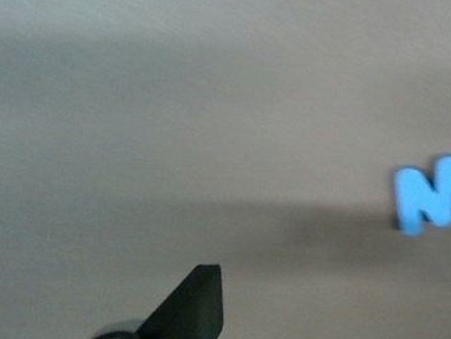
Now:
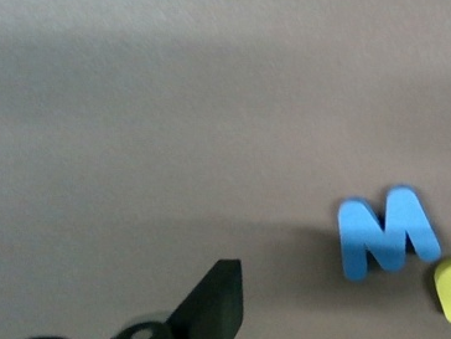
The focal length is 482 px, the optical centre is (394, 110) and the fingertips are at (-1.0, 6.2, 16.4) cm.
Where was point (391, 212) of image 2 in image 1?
[441, 177]
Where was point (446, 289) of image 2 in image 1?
out of view
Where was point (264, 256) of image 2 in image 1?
[313, 222]
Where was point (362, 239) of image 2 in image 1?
[417, 198]
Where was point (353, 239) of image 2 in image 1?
[409, 198]
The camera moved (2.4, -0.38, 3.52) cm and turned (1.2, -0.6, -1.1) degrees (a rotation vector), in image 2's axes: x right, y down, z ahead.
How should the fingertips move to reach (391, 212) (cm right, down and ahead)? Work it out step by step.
In image 1: (441, 177)
Lens distortion: small
Without the rotation = (441, 177) rotated by (-1.2, 0.6, 1.1) degrees = (445, 188)
Parallax in x = 445 - 391 = 54 px
Pixels from centre = 445 - 394 = 51 px
Depth = (focal length * move right - pixels from centre * move ahead) / parallax = (482 * 2.4 - 51 * 3.52) / 54 = (1156.8 - 179.52) / 54 = 977.28 / 54 = 18.1 cm
Right of the camera = (x - centre x) * depth / focal length = (391 - 394) * 18.1 / 482 = -0.1 cm
Down from the camera = (y - centre y) * depth / focal length = (212 - 110) * 18.1 / 482 = 3.8 cm
Offset = (right, down, depth) - fingertips = (-0.1, 3.8, 18.1) - (-1.0, 6.2, 16.4) = (0.9, -2.4, 1.7) cm
Between the fingers? no
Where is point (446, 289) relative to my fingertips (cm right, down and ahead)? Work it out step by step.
In image 1: out of view, so can't triangulate
Depth by eye: about 18.9 cm
Right of the camera = (x - centre x) * depth / focal length = (446 - 394) * 18.9 / 482 = 2.0 cm
Down from the camera = (y - centre y) * depth / focal length = (289 - 110) * 18.9 / 482 = 7.0 cm
Offset = (right, down, depth) - fingertips = (2.0, 7.0, 18.9) - (-1.0, 6.2, 16.4) = (3.0, 0.8, 2.5) cm
Between the fingers? no
